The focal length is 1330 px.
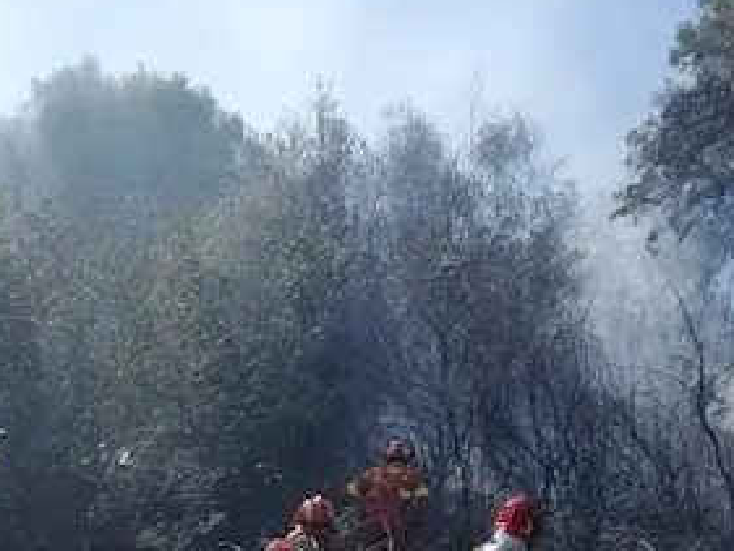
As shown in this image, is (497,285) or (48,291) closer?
(48,291)

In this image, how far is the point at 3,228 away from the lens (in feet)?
35.6

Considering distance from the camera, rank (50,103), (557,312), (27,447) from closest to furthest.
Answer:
(27,447) < (557,312) < (50,103)

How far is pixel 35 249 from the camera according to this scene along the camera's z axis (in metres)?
10.5

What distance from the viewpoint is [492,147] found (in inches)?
814

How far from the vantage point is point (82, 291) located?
10343 millimetres

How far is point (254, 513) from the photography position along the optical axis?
39.5 ft

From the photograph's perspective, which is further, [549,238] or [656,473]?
[549,238]

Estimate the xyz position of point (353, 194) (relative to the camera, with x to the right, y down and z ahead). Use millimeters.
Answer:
(-164, -1055, 17477)

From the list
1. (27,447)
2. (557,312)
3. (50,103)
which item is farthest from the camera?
(50,103)

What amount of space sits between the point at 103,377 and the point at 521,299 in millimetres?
5610

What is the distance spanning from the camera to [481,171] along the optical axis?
19.3 meters

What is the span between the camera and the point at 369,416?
1494 cm

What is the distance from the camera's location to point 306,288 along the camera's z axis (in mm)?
13383

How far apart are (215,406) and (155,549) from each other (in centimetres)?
147

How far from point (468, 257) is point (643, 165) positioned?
5712 mm

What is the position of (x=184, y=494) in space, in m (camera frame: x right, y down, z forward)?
(-1.42, 1.72, 10.45)

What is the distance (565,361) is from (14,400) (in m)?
5.86

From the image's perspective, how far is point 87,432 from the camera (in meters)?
9.86

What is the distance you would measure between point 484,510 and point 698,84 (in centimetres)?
832

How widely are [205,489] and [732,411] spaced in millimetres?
5702

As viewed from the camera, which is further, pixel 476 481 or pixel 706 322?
pixel 706 322

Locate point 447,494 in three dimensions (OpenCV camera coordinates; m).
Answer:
(0.83, 2.25, 13.54)
